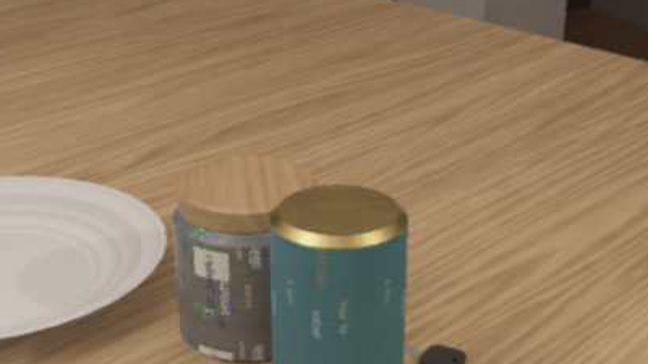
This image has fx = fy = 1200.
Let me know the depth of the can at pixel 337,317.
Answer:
~21.9 inches
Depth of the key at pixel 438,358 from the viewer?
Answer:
~26.3 inches
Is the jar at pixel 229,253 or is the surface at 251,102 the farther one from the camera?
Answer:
the surface at 251,102
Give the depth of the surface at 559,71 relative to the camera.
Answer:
~45.1 inches
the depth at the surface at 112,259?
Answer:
~30.3 inches
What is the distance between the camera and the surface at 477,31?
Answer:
~49.9 inches
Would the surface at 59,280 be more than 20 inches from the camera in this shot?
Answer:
yep
